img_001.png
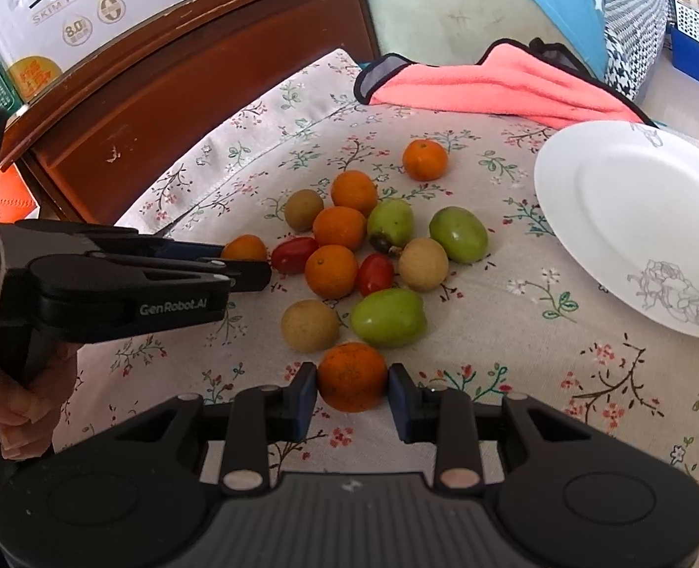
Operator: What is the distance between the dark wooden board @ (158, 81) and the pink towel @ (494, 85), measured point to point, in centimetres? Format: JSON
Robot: {"value_cm": 32.2}
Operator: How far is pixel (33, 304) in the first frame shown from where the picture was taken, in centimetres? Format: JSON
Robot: {"value_cm": 8.9}
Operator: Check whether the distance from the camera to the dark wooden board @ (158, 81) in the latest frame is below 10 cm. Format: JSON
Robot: {"value": false}
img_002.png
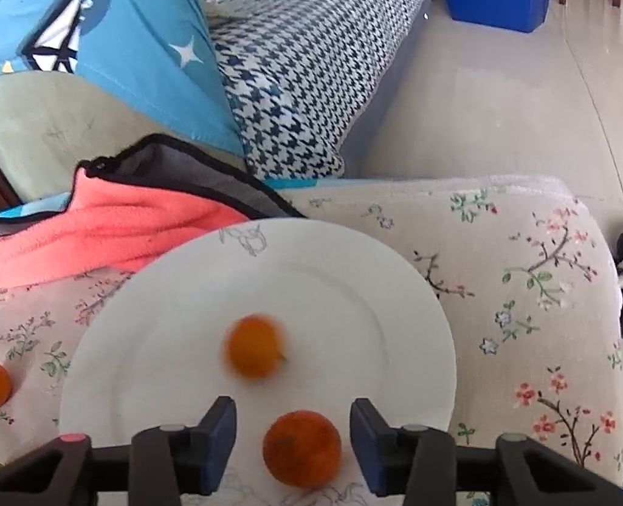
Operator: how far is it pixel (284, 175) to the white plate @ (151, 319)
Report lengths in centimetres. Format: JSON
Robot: {"value_cm": 26.3}
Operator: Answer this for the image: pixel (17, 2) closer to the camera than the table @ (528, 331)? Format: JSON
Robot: {"value": false}
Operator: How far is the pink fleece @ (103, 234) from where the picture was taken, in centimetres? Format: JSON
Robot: {"value_cm": 31.5}
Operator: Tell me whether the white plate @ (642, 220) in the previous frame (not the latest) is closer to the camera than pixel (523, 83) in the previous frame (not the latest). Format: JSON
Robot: {"value": true}
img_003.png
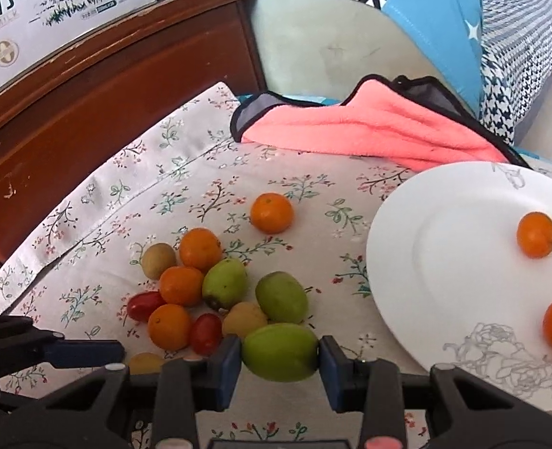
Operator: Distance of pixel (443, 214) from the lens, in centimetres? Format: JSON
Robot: {"value_cm": 24.3}
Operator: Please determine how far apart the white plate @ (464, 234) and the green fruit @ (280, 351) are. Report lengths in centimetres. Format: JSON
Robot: {"value_cm": 16.9}
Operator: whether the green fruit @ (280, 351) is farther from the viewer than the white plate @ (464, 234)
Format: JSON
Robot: {"value": false}
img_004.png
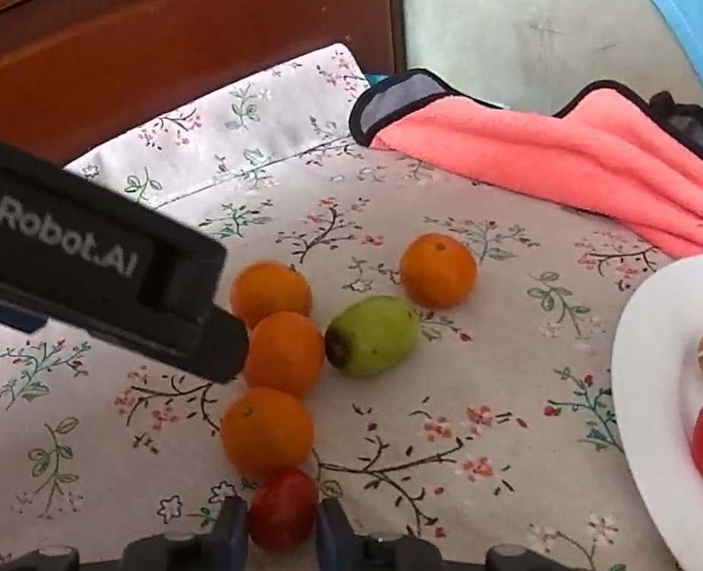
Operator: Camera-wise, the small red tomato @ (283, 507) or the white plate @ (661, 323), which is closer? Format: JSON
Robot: {"value": "small red tomato"}
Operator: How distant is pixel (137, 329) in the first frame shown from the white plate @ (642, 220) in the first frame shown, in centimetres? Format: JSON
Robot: {"value_cm": 28.1}
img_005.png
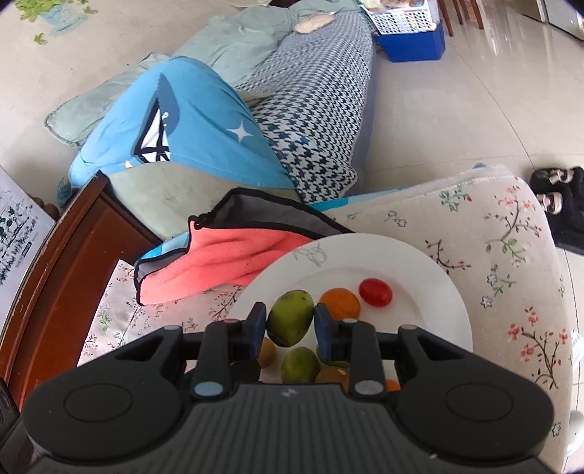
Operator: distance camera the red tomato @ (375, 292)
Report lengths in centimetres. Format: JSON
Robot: {"value_cm": 18.4}
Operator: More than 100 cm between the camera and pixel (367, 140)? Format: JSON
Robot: {"value": false}
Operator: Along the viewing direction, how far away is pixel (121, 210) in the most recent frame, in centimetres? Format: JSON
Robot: {"value_cm": 44.8}
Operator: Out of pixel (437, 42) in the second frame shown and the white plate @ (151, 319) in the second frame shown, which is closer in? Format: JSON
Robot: {"value": "white plate @ (151, 319) in the second frame shown"}
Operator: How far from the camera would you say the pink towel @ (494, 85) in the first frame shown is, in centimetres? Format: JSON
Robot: {"value_cm": 29.1}
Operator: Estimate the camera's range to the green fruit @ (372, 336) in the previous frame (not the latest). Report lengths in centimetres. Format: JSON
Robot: {"value_cm": 20.0}
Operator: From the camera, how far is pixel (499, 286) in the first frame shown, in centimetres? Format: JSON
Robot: {"value_cm": 18.6}
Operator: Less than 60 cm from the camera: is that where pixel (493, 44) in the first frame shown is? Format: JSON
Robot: {"value": true}
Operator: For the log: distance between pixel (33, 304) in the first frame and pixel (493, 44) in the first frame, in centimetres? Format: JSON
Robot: {"value_cm": 42.2}
